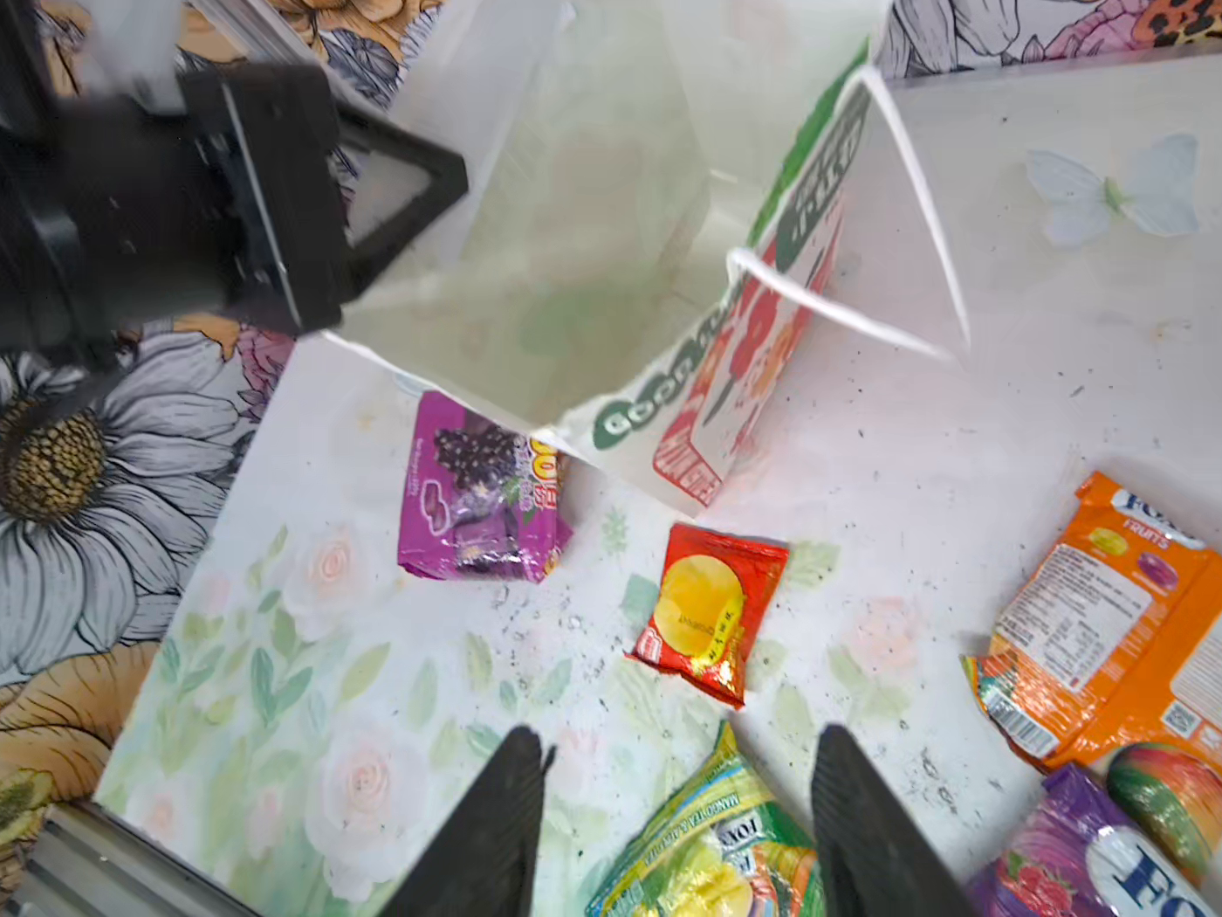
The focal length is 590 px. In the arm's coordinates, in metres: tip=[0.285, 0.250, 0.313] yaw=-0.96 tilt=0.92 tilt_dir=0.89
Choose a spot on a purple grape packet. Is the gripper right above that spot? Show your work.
Purple grape packet: pixel (483, 526)
Spot straight below the gripper: (839, 712)
Error right in the picture ≈ -0.229 m
Error up in the picture ≈ 0.116 m
Picture right, in the arm's axes = (cos(yaw), sin(yaw)) = (cos(-0.96), sin(-0.96)) = (0.574, -0.819)
Picture up, in the arm's axes = (-sin(yaw), cos(yaw)) = (0.819, 0.574)
Move = error right * picture right + error up * picture up = -0.229 * (0.574, -0.819) + 0.116 * (0.819, 0.574) = (-0.036, 0.254) m
Target = tip + move = (0.285, 0.250) + (-0.036, 0.254) = (0.249, 0.504) m
Length of the move = sqrt((-0.036)^2 + 0.254^2) = 0.257 m
Lined up (within 0.02 m)? 0.257 >= 0.02, so no
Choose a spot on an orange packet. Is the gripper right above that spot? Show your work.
Orange packet: pixel (1147, 671)
Spot straight below the gripper: (839, 712)
Error right in the picture ≈ 0.151 m
Error up in the picture ≈ 0.017 m
Picture right, in the arm's axes = (cos(yaw), sin(yaw)) = (cos(-0.96), sin(-0.96)) = (0.574, -0.819)
Picture up, in the arm's axes = (-sin(yaw), cos(yaw)) = (0.819, 0.574)
Move = error right * picture right + error up * picture up = 0.151 * (0.574, -0.819) + 0.017 * (0.819, 0.574) = (0.101, -0.114) m
Target = tip + move = (0.285, 0.250) + (0.101, -0.114) = (0.386, 0.136) m
Length of the move = sqrt(0.101^2 + (-0.114)^2) = 0.152 m
Lined up (within 0.02 m)? 0.152 >= 0.02, so no
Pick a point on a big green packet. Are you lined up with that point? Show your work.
Big green packet: pixel (722, 857)
Spot straight below the gripper: (839, 712)
Error right in the picture ≈ -0.069 m
Error up in the picture ≈ -0.067 m
Picture right, in the arm's axes = (cos(yaw), sin(yaw)) = (cos(-0.96), sin(-0.96)) = (0.574, -0.819)
Picture up, in the arm's axes = (-sin(yaw), cos(yaw)) = (0.819, 0.574)
Move = error right * picture right + error up * picture up = -0.069 * (0.574, -0.819) + (-0.067) * (0.819, 0.574) = (-0.094, 0.018) m
Target = tip + move = (0.285, 0.250) + (-0.094, 0.018) = (0.191, 0.268) m
Length of the move = sqrt((-0.094)^2 + 0.018^2) = 0.096 m
Lined up (within 0.02 m)? 0.096 >= 0.02, so no
